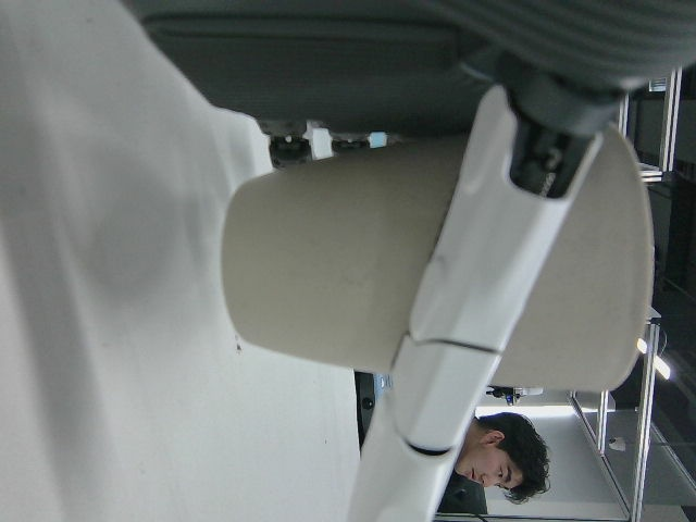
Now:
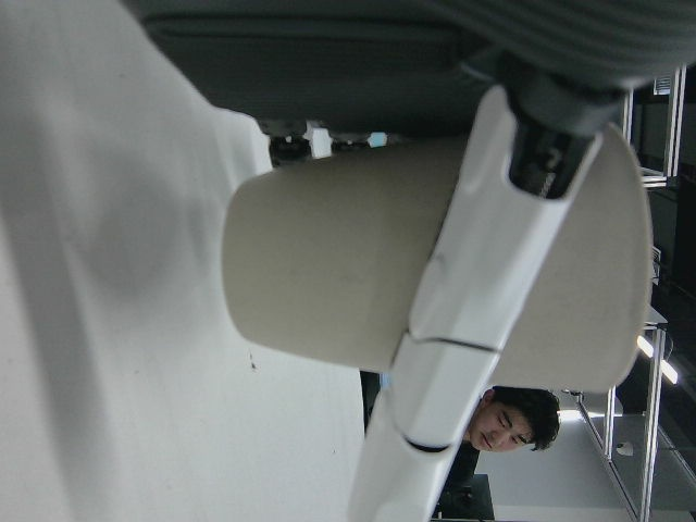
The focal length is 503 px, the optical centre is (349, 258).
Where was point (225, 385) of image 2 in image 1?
[207, 366]
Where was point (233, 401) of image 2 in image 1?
[216, 384]
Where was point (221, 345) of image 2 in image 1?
[203, 324]
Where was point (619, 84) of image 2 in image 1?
on the gripper
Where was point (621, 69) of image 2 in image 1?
on the gripper
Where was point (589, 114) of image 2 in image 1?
on the gripper
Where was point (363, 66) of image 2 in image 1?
on the gripper
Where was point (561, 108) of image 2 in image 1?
on the gripper
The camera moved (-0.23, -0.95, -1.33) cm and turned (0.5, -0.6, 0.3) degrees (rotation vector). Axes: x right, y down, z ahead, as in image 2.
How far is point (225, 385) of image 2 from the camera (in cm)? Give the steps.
In image 1: (207, 366)
Lens distortion: small
Corrected for the turn = (207, 366) rotated by (-0.5, 0.6, -0.3) degrees = (213, 371)
Shift in y = 371 - 385 = -14 px
Pixels from centre = 371 - 258 = 113 px
Depth = (focal length * move down - pixels from centre * move ahead) / shift = (503 * (-0.95) - 113 * (-1.33)) / (-14) = (-477.85 - (-150.29)) / (-14) = -327.56 / (-14) = 23.4 cm
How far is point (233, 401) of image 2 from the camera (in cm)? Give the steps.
In image 1: (216, 384)
Lens distortion: small
Corrected for the turn = (216, 384) rotated by (-0.5, 0.6, -0.3) degrees = (222, 389)
Shift in y = 389 - 401 = -12 px
Pixels from centre = 389 - 258 = 131 px
Depth = (focal length * move down - pixels from centre * move ahead) / shift = (503 * (-0.95) - 131 * (-1.33)) / (-12) = (-477.85 - (-174.23)) / (-12) = -303.62 / (-12) = 25.3 cm
